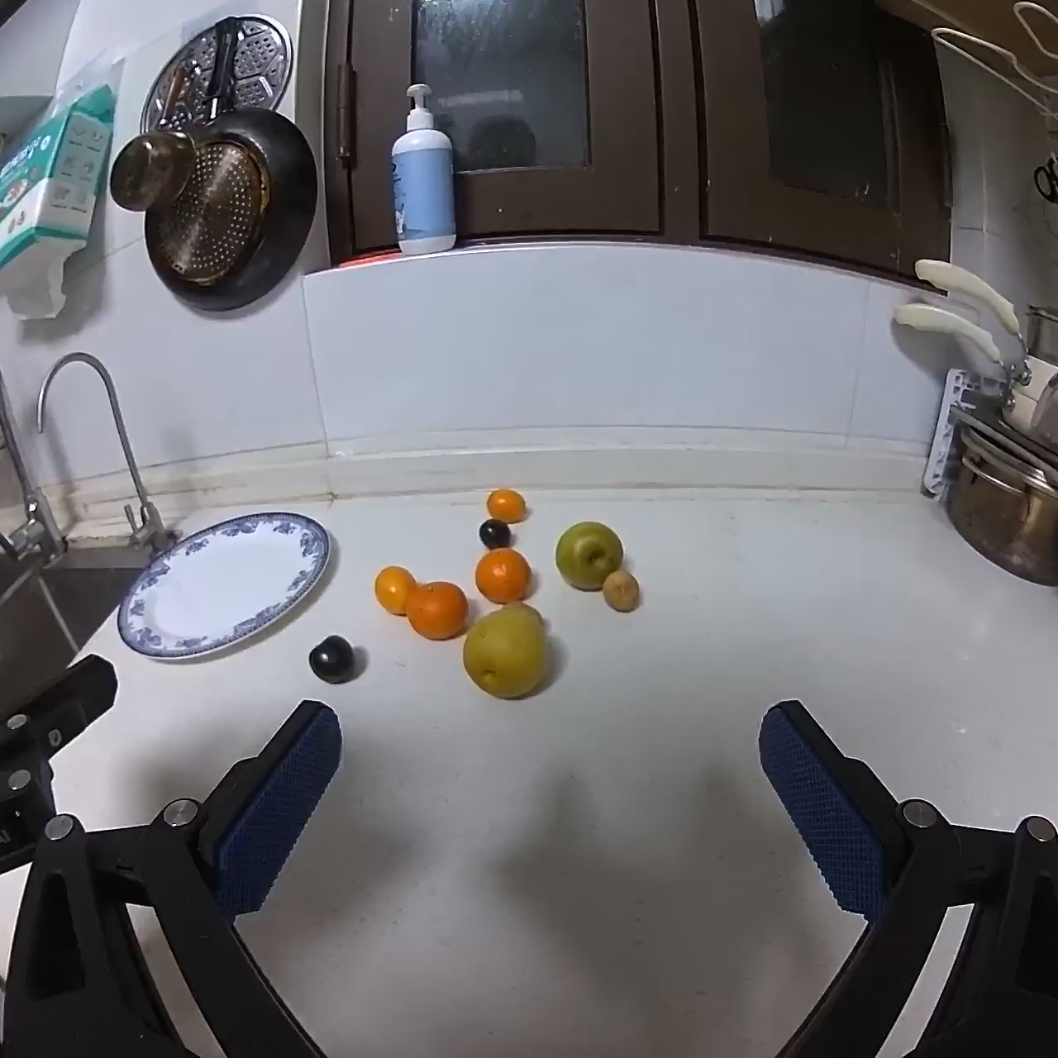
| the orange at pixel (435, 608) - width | 4 cm |
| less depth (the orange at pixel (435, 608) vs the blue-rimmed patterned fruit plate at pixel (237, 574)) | the orange |
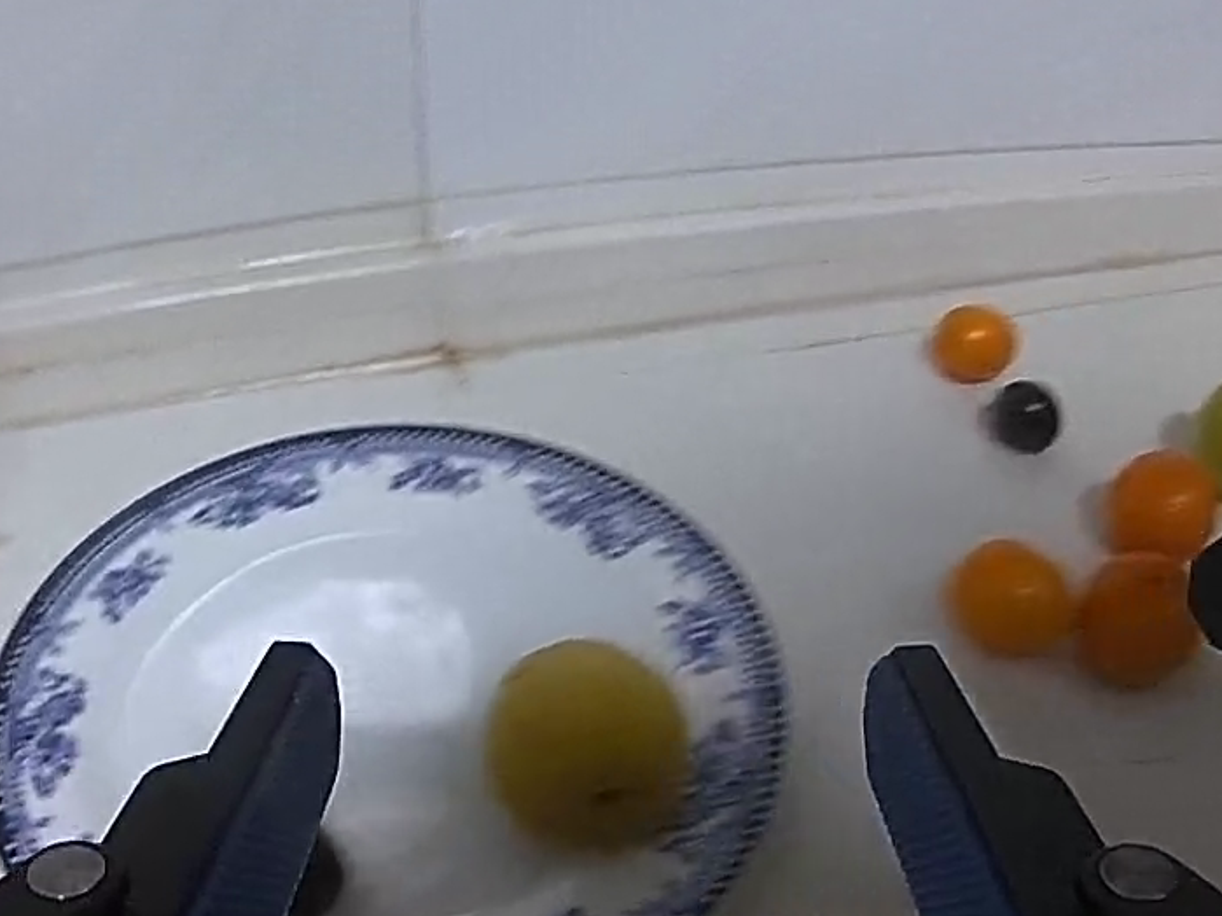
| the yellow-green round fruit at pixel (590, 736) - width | 5 cm |
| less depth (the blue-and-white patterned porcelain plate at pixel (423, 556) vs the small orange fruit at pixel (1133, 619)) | the small orange fruit |
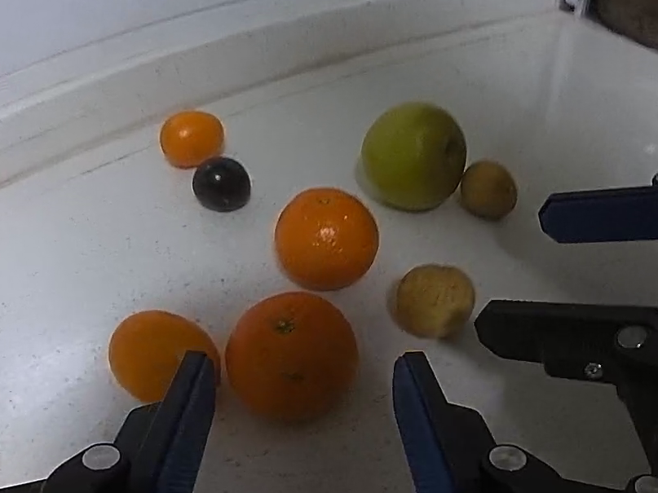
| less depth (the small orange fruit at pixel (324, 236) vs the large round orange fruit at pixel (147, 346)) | the large round orange fruit |
